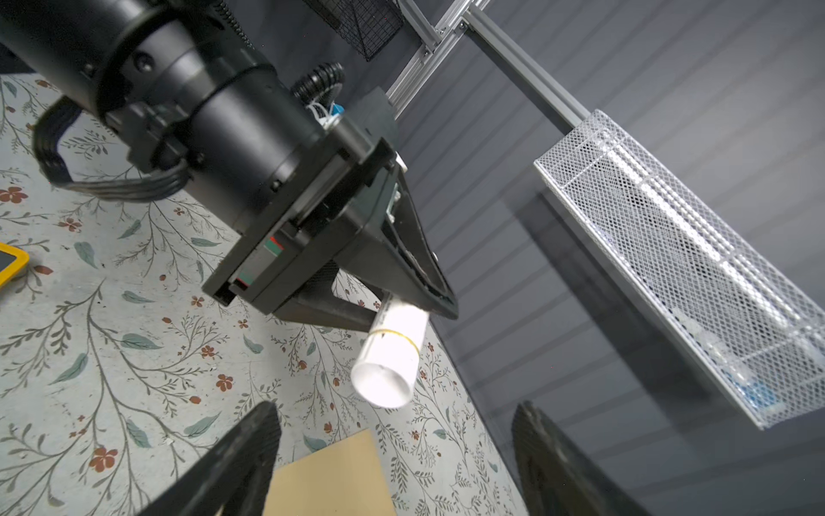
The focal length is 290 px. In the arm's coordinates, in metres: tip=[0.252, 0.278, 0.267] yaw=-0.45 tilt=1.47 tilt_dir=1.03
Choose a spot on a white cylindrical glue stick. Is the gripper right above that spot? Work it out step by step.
White cylindrical glue stick: pixel (388, 357)
Spot straight below the gripper: below the picture
Error right in the picture ~ -0.003 m
Error up in the picture ~ 0.020 m
Picture right, in the arm's axes = (cos(yaw), sin(yaw)) = (cos(-0.45), sin(-0.45)) = (0.900, -0.435)
Picture up, in the arm's axes = (-sin(yaw), cos(yaw)) = (0.435, 0.900)
Move = error right * picture right + error up * picture up = -0.003 * (0.900, -0.435) + 0.020 * (0.435, 0.900) = (0.006, 0.019) m
New position = tip + move = (0.252, 0.278) + (0.006, 0.019) = (0.258, 0.297) m
Length of the move = sqrt(0.006**2 + 0.019**2) = 0.01992 m
Lined up (within 0.02 m)? 0.01992 < 0.02, so yes
